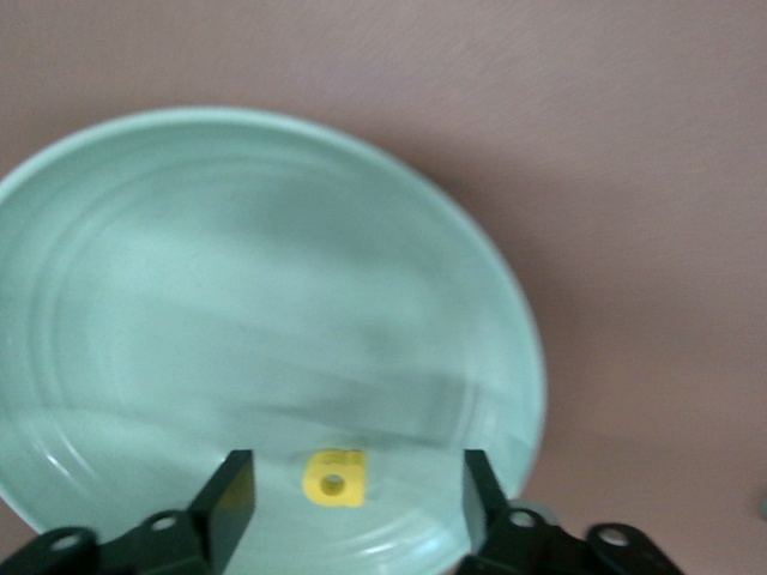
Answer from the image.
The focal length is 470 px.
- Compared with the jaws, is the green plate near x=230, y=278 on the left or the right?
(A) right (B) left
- B
